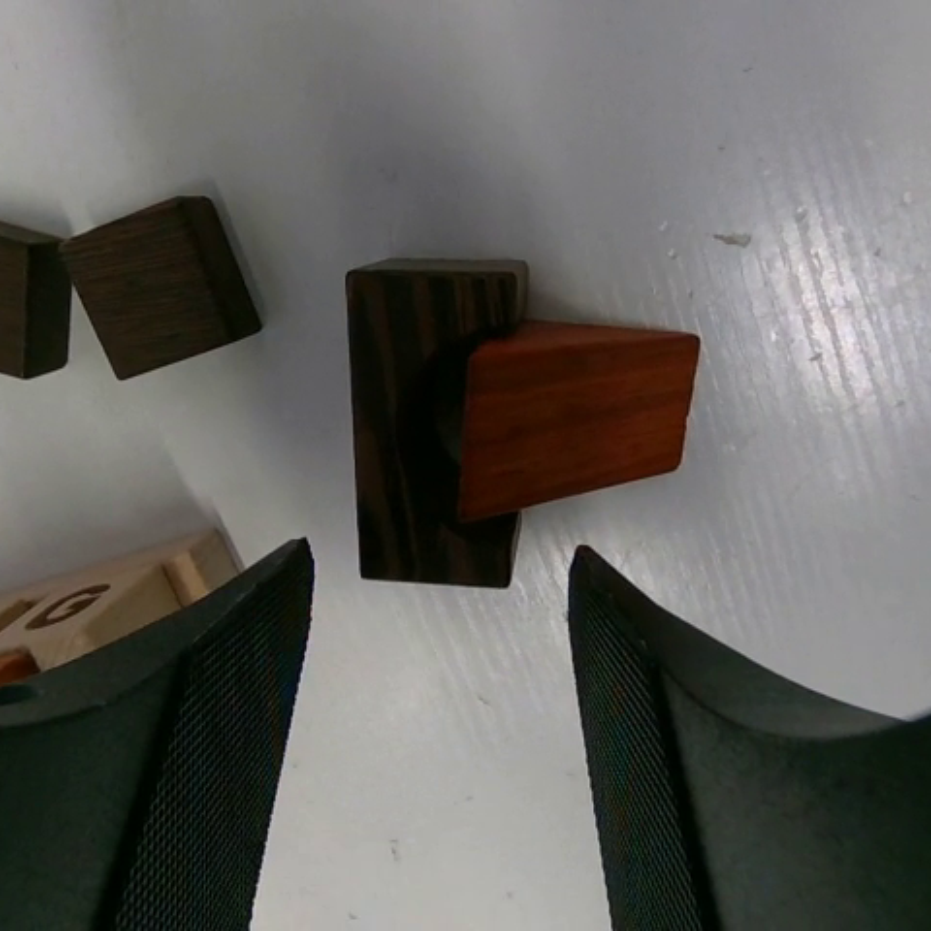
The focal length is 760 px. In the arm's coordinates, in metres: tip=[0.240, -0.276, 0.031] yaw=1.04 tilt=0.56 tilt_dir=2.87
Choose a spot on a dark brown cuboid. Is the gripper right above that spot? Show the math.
Dark brown cuboid: pixel (412, 417)
Where the gripper would land: (436, 560)
Offset right in the picture ~ -0.004 m
Offset up in the picture ~ 0.029 m
Picture right, in the arm's axes = (cos(yaw), sin(yaw)) = (cos(1.04), sin(1.04)) = (0.506, 0.862)
Picture up, in the arm's axes = (-sin(yaw), cos(yaw)) = (-0.862, 0.506)
Move = offset right * picture right + offset up * picture up = -0.004 * (0.506, 0.862) + 0.029 * (-0.862, 0.506) = (-0.027, 0.011) m
New position = tip + move = (0.240, -0.276) + (-0.027, 0.011) = (0.213, -0.265) m
Distance to move = sqrt((-0.027)**2 + 0.011**2) = 0.029 m
Lined up (within 0.02 m)? 0.029 >= 0.02, so no
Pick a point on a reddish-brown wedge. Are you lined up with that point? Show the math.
Reddish-brown wedge: pixel (582, 417)
Where the gripper would land: (436, 560)
Offset right in the picture ~ 0.026 m
Offset up in the picture ~ 0.029 m
Picture right, in the arm's axes = (cos(yaw), sin(yaw)) = (cos(1.04), sin(1.04)) = (0.506, 0.862)
Picture up, in the arm's axes = (-sin(yaw), cos(yaw)) = (-0.862, 0.506)
Move = offset right * picture right + offset up * picture up = 0.026 * (0.506, 0.862) + 0.029 * (-0.862, 0.506) = (-0.012, 0.037) m
New position = tip + move = (0.240, -0.276) + (-0.012, 0.037) = (0.228, -0.239) m
Distance to move = sqrt((-0.012)**2 + 0.037**2) = 0.039 m
Lined up (within 0.02 m)? 0.039 >= 0.02, so no
